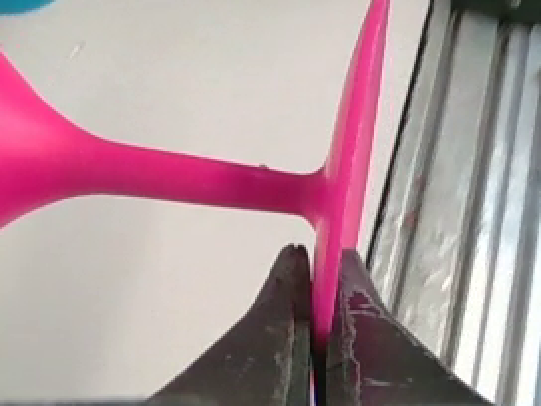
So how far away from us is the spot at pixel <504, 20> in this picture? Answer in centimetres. 45.3cm
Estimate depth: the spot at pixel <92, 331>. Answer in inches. 14.0in
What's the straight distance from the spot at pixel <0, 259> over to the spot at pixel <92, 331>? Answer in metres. 0.055m
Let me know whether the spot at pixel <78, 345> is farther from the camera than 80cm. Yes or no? No
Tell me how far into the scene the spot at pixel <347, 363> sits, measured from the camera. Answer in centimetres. 9.0cm
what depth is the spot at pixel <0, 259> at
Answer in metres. 0.367m
